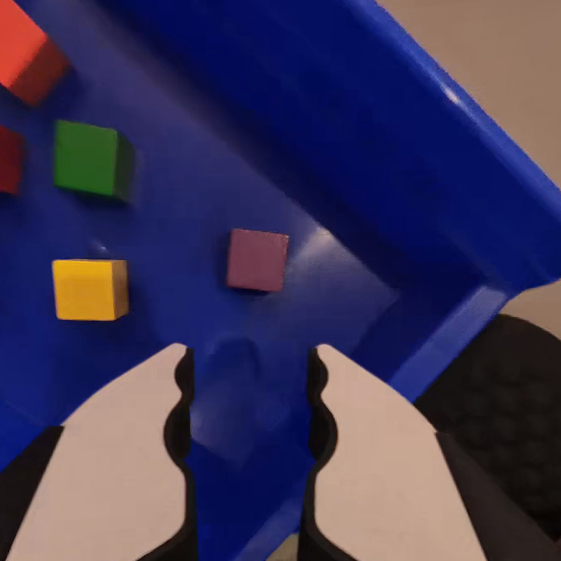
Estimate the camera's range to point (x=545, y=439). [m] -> 0.221m
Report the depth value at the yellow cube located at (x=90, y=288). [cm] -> 19.2cm
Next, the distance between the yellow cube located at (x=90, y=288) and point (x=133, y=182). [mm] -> 56mm
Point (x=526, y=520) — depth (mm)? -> 71mm
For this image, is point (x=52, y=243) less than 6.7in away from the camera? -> no
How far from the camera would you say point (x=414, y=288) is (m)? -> 0.223m
